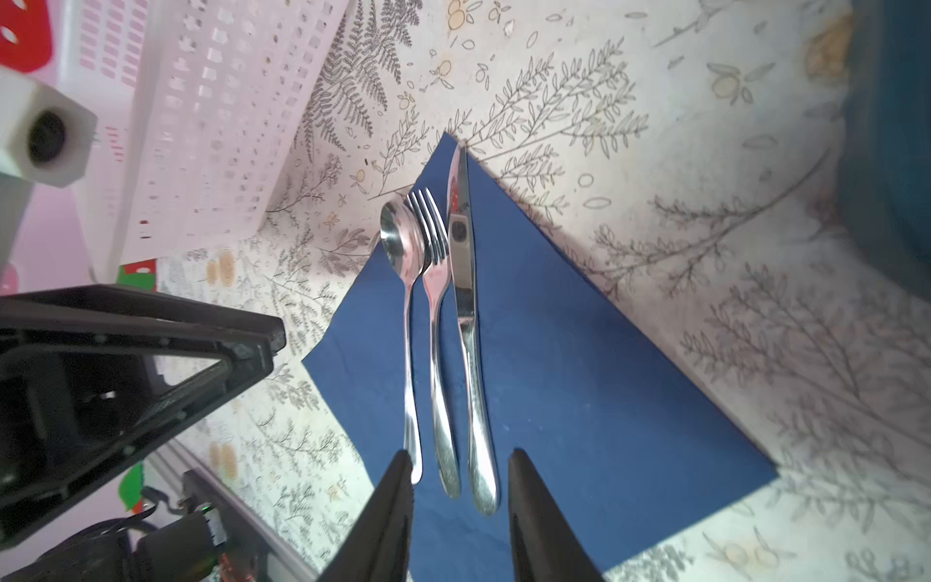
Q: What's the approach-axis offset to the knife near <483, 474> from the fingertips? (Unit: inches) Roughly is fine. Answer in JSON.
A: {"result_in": 2}
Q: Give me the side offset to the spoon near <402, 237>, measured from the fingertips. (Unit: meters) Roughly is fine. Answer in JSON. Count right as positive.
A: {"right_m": -0.03}
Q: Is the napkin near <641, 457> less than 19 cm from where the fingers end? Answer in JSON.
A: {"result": true}
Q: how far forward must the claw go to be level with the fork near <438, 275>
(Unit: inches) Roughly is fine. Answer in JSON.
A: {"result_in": 4}
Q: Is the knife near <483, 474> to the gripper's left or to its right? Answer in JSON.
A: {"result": "right"}
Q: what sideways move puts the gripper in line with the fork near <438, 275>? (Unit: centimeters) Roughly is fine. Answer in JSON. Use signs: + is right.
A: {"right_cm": -1}
